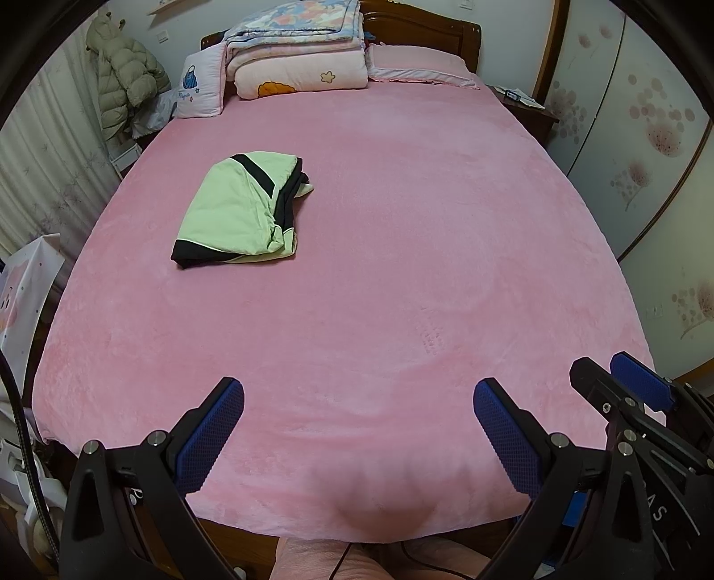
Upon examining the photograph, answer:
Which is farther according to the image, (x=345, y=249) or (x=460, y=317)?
(x=345, y=249)

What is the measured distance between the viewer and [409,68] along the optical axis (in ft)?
3.336

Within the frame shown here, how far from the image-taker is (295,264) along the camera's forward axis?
0.498m

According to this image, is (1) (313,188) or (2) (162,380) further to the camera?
(1) (313,188)

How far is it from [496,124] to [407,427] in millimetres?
1154

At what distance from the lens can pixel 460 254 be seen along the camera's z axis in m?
0.513

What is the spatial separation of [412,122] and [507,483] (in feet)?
3.428

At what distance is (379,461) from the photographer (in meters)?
0.330

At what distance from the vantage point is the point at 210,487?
0.977 ft

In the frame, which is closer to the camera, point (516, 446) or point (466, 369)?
point (516, 446)

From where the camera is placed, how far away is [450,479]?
31.0cm

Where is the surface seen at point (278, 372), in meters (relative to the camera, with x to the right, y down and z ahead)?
(-0.118, 0.107, 0.396)

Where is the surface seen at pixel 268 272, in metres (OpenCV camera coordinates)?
(-0.162, -0.054, 0.489)

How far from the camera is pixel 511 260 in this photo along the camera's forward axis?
50.7cm

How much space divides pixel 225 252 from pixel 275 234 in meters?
0.106

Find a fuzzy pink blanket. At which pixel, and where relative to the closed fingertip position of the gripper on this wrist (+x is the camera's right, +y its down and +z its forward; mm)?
[402,268], offset (84, -96, 363)

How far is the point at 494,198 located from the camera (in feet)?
1.990

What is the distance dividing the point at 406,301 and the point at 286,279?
0.705ft
